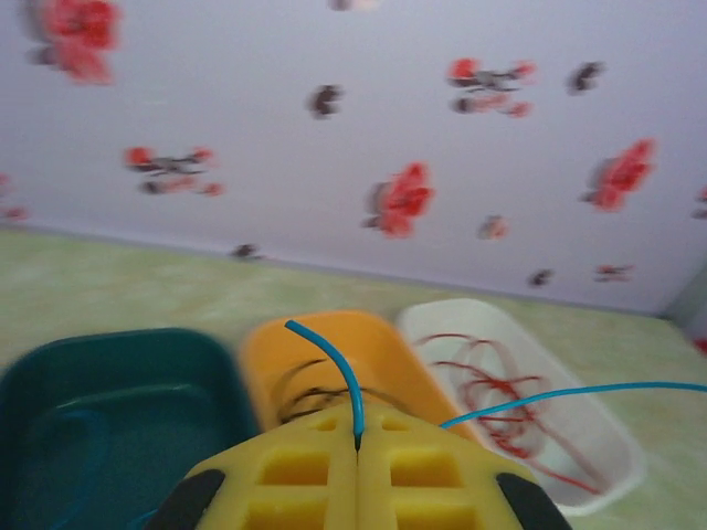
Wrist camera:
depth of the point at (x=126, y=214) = 0.561 m
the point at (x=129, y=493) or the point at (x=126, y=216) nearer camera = the point at (x=129, y=493)
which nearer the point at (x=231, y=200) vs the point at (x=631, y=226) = the point at (x=231, y=200)
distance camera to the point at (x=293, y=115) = 0.523 m
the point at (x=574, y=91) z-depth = 0.557 m
